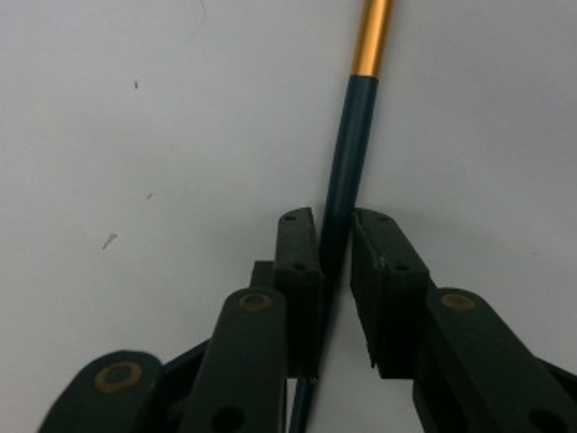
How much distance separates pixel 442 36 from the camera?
0.10 meters

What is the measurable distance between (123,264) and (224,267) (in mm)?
31

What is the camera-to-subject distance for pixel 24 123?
0.11m

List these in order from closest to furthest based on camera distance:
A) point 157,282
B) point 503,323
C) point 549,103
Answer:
point 503,323
point 549,103
point 157,282

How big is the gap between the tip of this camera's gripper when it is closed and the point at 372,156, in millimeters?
26

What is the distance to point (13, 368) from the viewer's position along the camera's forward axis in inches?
5.06

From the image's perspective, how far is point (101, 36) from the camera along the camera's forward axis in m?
0.10

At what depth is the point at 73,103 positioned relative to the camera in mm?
109

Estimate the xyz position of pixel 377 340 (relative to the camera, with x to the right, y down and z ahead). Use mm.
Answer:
(17, 23, 73)

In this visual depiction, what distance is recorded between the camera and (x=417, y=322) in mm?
71

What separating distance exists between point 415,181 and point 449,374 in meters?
0.06

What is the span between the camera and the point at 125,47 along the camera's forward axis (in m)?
0.10

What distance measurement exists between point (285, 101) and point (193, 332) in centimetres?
7.3

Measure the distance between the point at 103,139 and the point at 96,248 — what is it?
0.105 ft

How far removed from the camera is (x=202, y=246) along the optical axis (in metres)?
0.11

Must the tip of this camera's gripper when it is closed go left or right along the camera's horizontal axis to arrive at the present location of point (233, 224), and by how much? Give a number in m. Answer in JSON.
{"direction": "left", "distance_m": 0.027}

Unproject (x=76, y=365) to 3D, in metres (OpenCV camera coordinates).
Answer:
(-0.068, 0.048, 0.126)

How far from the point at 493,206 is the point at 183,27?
9.4 cm

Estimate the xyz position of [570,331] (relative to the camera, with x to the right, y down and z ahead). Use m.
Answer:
(0.080, 0.032, 0.108)

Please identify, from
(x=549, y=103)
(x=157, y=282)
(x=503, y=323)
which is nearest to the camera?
(x=503, y=323)

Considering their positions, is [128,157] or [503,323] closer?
[503,323]

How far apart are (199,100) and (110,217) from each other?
0.04 m

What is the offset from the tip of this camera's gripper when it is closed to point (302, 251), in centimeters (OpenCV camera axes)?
(-0.9, 0.0, -3.6)

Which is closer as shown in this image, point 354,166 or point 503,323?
point 503,323

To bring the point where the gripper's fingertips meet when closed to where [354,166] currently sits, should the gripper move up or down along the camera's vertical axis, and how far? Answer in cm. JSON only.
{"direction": "up", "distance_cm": 1.9}

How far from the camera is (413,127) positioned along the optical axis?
101 mm
